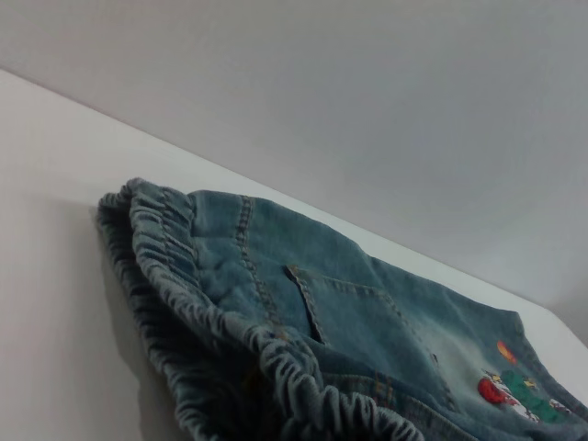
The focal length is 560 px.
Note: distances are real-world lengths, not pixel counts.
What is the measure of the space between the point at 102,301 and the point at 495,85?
0.360 metres

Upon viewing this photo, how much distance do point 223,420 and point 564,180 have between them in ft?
1.672

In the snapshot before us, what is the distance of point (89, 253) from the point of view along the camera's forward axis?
0.250 metres

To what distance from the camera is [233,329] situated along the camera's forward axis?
20.0 centimetres

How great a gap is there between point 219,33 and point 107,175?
118mm

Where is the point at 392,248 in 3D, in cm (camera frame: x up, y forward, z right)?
(-2.5, 56.0, 10.5)

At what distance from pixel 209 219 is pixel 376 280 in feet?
0.549

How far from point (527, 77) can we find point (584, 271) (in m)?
0.396

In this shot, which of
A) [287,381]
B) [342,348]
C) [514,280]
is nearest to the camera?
[287,381]

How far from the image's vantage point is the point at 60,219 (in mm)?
255

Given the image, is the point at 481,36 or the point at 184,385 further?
the point at 481,36

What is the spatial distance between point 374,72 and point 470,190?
7.69 inches

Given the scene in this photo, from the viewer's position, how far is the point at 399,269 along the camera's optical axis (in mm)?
488

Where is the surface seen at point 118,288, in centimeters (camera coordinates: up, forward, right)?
(-2.8, 24.5, -7.4)

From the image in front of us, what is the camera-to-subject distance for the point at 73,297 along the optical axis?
8.80 inches

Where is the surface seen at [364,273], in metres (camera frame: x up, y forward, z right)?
(-0.036, 0.406, 0.056)

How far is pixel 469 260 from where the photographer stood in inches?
25.39

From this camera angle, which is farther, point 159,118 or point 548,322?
point 548,322

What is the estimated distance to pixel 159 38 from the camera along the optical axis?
348mm

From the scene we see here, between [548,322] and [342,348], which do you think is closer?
[342,348]

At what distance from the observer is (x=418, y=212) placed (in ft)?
1.808

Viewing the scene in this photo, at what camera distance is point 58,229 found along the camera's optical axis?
0.817 ft

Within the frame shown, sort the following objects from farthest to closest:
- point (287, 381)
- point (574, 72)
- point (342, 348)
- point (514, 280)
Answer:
point (514, 280), point (574, 72), point (342, 348), point (287, 381)
